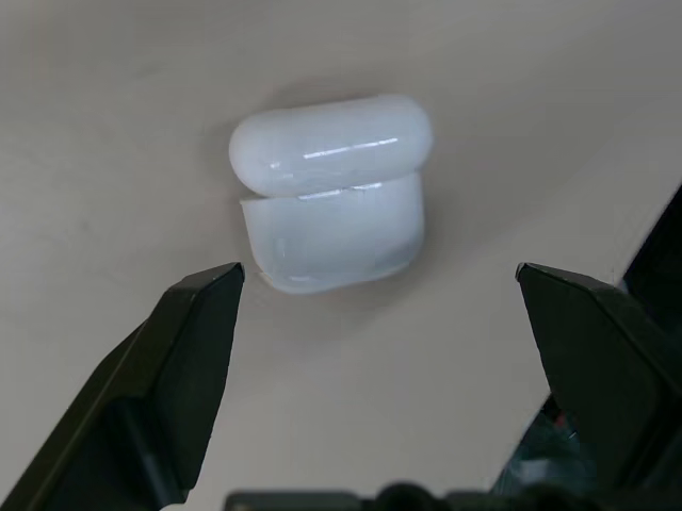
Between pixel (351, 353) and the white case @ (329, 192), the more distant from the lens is pixel (351, 353).
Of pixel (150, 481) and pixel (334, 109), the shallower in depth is pixel (150, 481).
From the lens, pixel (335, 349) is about 12.2 cm away.
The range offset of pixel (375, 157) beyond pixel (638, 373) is 3.8 cm.
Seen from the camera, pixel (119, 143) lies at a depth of 10.3 cm.
